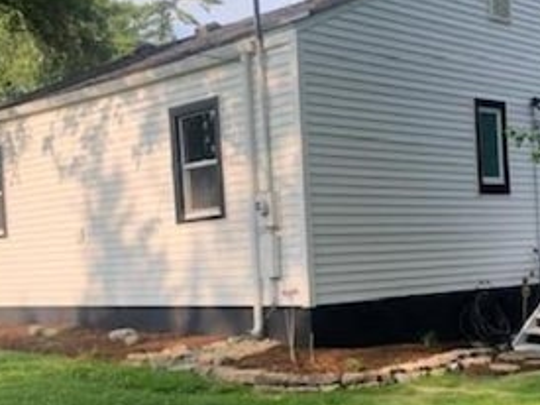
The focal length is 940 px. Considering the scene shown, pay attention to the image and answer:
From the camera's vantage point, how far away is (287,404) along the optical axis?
23.1ft

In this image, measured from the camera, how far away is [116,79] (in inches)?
465

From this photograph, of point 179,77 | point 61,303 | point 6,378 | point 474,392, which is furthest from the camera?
point 61,303

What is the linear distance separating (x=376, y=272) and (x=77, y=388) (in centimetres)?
369

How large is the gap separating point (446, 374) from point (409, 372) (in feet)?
1.15

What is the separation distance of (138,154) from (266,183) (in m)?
2.29

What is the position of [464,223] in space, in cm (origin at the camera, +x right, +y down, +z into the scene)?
(237, 25, 1140)

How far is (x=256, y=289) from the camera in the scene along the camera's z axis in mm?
9908

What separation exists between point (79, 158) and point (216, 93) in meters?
2.82

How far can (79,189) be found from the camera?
1241 centimetres

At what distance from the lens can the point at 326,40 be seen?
10.0 meters

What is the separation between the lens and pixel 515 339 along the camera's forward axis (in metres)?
10.1

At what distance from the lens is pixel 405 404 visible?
6.85 meters

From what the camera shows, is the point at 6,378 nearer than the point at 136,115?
Yes

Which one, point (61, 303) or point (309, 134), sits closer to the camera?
point (309, 134)

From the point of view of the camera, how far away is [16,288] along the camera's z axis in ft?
44.8

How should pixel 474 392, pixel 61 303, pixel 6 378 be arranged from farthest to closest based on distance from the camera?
pixel 61 303
pixel 6 378
pixel 474 392

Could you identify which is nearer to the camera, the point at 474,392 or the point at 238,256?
the point at 474,392

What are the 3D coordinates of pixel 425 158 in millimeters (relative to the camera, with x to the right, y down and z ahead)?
(1813, -511, 11005)

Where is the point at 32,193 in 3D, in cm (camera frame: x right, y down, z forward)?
(-331, -11, 1332)

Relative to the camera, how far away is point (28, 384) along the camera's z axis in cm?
824

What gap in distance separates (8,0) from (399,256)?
8.95 meters

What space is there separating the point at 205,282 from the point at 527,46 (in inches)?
221
